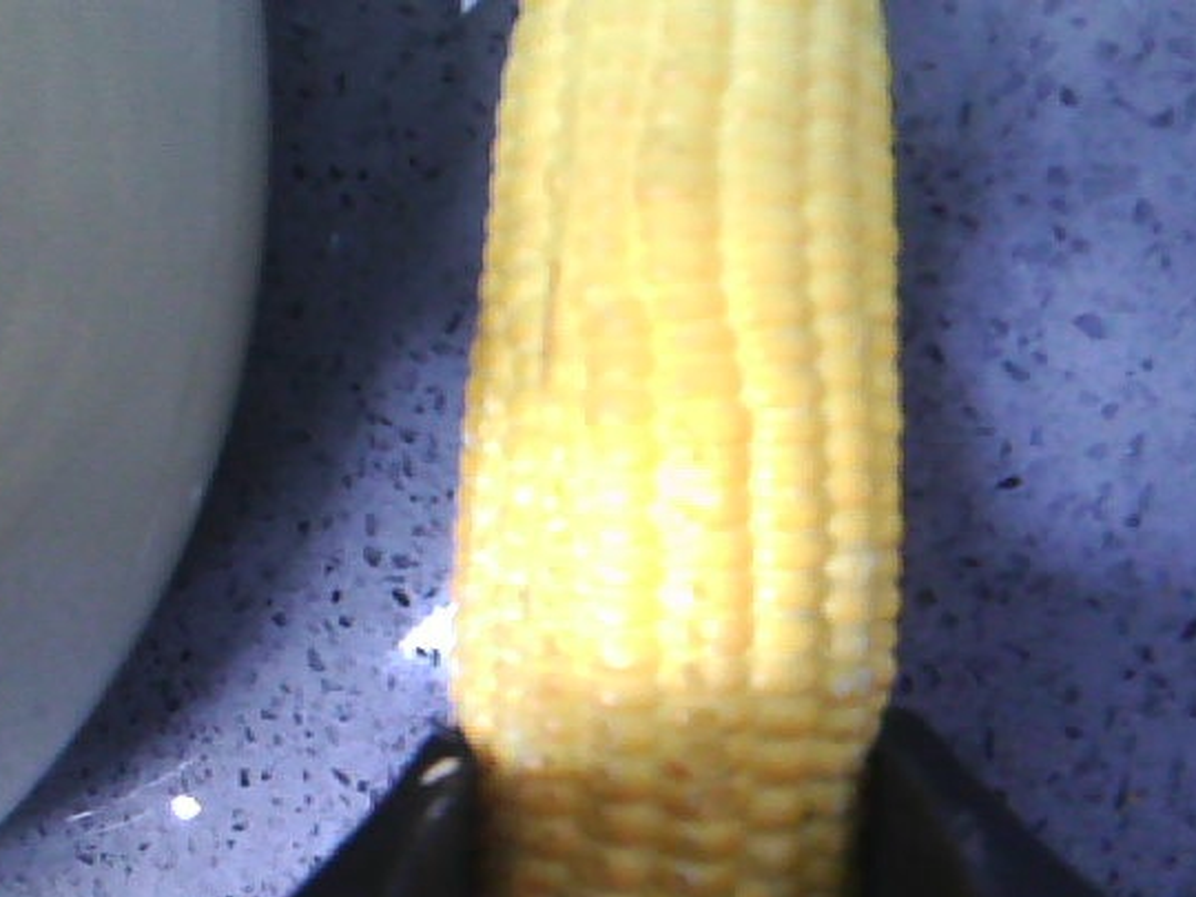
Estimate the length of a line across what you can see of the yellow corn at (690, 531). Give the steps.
Physical size ≈ 4.0 cm
Opposite edges: (459, 531), (900, 531)
Apparent size = 900 − 459 = 441 px
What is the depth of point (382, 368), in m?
0.130
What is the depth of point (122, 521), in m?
0.125
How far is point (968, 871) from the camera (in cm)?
7.8
